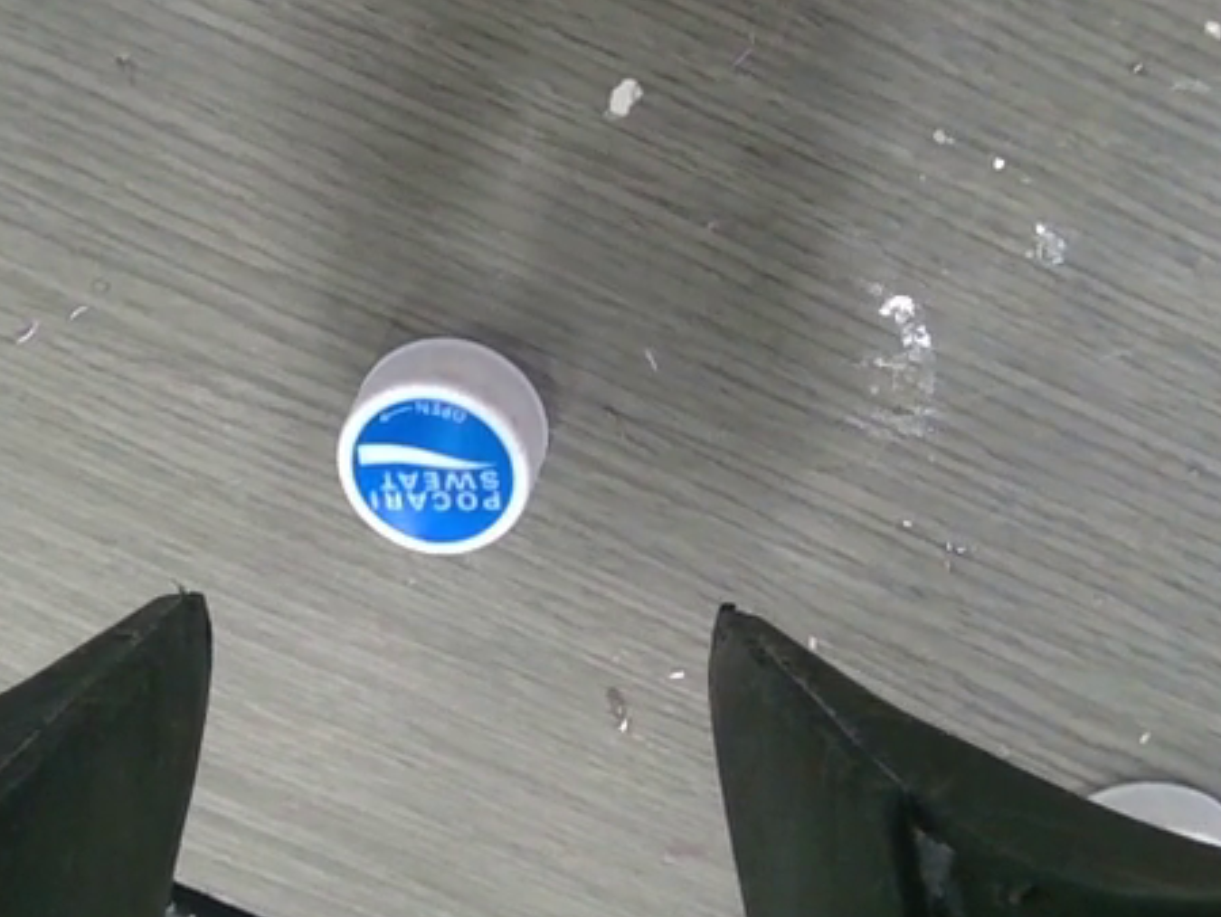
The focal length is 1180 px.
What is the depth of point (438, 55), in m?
0.157
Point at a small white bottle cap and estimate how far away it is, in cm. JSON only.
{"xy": [440, 454], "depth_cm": 17.1}
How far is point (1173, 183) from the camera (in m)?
0.148
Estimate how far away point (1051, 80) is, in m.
0.145
